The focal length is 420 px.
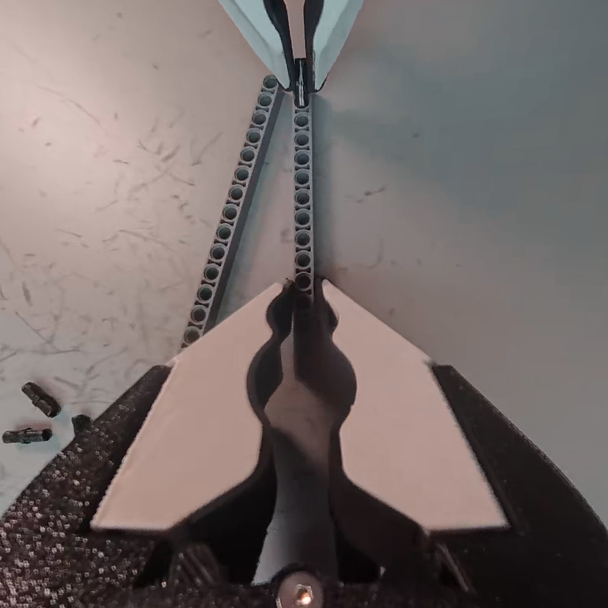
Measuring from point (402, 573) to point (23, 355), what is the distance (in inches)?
6.52

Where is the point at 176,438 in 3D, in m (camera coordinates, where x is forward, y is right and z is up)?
(0.077, -0.023, -0.026)

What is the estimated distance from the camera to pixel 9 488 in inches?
5.99

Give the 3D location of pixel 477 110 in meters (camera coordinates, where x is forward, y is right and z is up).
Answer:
(0.164, 0.067, 0.073)

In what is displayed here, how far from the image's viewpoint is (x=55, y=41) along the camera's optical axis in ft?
0.66

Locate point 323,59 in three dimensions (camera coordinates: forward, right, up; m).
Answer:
(0.147, 0.007, 0.082)

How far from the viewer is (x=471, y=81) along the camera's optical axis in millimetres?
168

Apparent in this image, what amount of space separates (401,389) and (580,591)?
0.04m

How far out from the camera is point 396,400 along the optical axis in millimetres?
86

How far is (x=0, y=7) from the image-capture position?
0.21 m

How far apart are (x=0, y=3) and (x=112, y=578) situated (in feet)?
0.86

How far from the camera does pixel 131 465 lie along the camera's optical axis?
0.235ft

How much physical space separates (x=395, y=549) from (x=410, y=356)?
0.04 metres

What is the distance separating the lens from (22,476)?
0.15 m

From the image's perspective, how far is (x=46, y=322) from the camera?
0.548 ft

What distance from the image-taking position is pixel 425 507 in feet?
0.21
